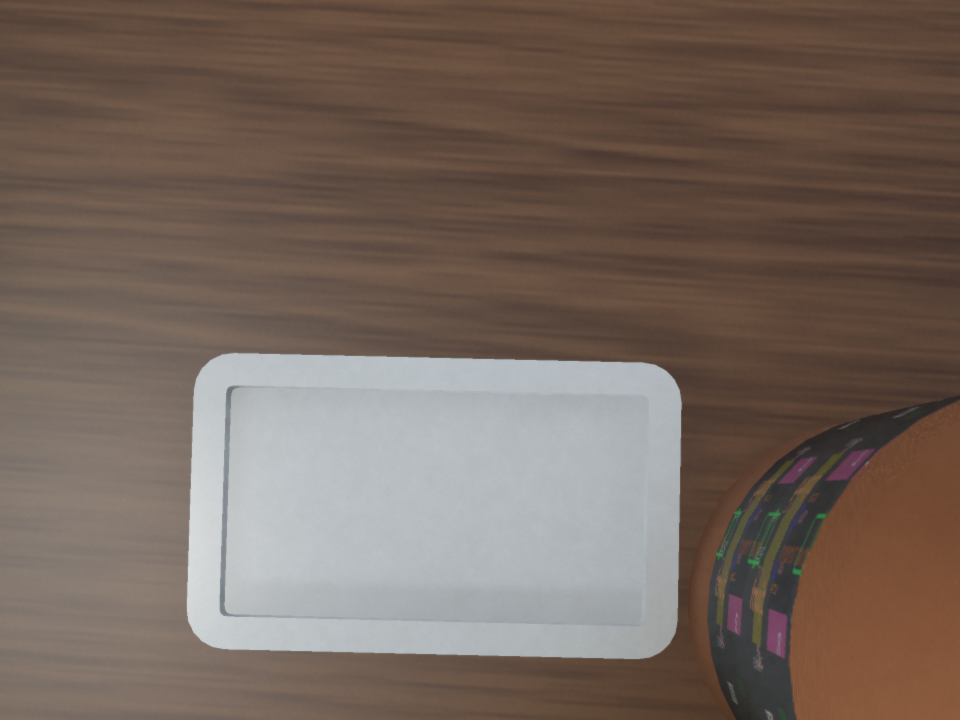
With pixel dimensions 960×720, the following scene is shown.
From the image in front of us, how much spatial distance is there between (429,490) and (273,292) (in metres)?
0.052

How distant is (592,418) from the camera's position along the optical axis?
17.59 inches

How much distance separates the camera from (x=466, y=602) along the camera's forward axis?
1.458ft

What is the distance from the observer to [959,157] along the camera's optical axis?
45.3 centimetres

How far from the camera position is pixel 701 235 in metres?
0.452

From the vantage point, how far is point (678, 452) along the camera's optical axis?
43.7 centimetres

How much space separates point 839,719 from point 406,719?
7.75 inches

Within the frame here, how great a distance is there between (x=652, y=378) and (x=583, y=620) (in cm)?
5.1

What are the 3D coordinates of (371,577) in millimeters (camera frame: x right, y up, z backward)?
(-22, -44, -445)

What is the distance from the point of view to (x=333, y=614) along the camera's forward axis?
44.4cm

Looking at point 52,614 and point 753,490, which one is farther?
point 52,614

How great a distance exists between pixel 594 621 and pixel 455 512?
0.036 metres

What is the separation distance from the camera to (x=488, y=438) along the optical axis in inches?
17.58

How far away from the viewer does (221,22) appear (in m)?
0.455

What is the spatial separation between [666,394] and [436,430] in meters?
0.048

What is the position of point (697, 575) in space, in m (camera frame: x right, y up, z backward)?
(0.043, -0.043, -0.434)

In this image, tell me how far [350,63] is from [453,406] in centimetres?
7.5

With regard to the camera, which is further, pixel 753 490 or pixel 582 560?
pixel 582 560

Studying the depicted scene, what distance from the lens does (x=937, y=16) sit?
0.455 metres

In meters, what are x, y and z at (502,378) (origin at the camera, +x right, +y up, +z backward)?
(0.005, -0.004, -0.438)
